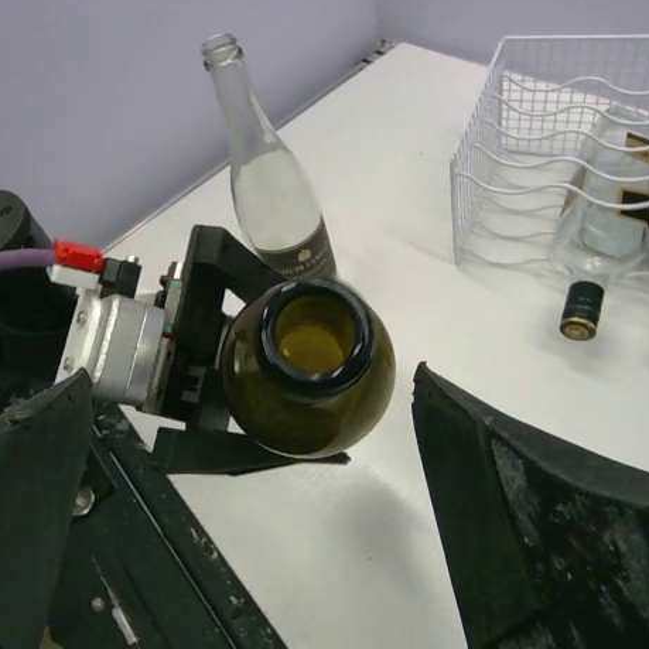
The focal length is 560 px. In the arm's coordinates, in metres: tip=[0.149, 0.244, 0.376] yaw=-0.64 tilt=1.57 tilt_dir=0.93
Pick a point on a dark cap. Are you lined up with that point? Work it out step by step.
Dark cap: at (583, 308)
Going straight down, the gripper lands at: (388, 637)
Offset right in the image ≈ 0.205 m
Offset up in the image ≈ 0.226 m
Image right, in the arm's axes = (cos(yaw), sin(yaw)) = (cos(-0.64), sin(-0.64)) = (0.802, -0.597)
Image up, in the arm's axes = (-sin(yaw), cos(yaw)) = (0.597, 0.802)
Move = offset right × image right + offset up × image up = 0.205 × (0.802, -0.597) + 0.226 × (0.597, 0.802) = (0.299, 0.059) m
New position = tip + move = (0.149, 0.244) + (0.299, 0.059) = (0.448, 0.303) m
Length of the move = √(0.299² + 0.059²) = 0.305 m
Lined up (within 0.02 m)? 0.305 ≥ 0.02, so no
